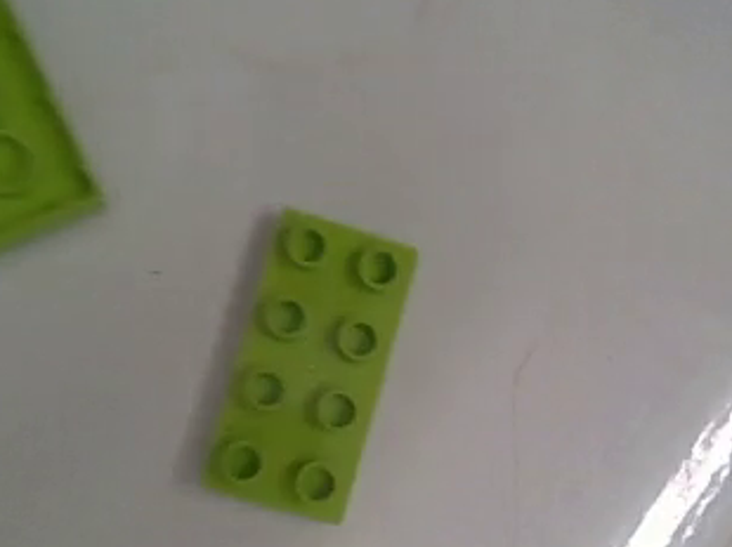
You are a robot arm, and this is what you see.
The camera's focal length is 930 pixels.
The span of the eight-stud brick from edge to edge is 3.2 cm.
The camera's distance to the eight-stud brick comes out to 20.0 cm.
